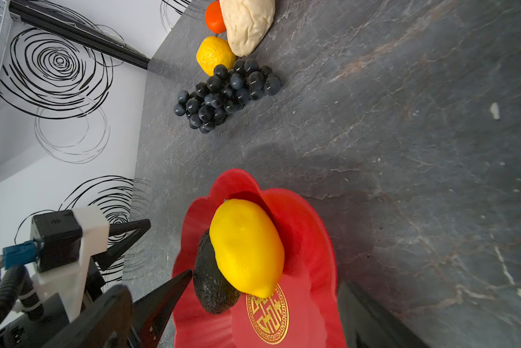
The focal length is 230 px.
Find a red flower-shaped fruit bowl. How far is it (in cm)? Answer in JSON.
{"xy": [285, 330], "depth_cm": 21.3}
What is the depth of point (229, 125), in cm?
33.9
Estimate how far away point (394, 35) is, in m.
0.17
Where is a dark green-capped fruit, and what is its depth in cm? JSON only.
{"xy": [217, 295], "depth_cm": 22.9}
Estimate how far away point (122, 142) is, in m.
0.78
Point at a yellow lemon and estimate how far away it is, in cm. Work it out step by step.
Pixel: (246, 242)
Opposite edges: (215, 257), (280, 240)
Span in pixels = sqrt((280 - 215)^2 + (257 - 240)^2) = 67 px
Physical span: about 6.0 cm
Depth = focal length * physical span / span in pixels = 230 * 6.0 / 67 = 20.6 cm
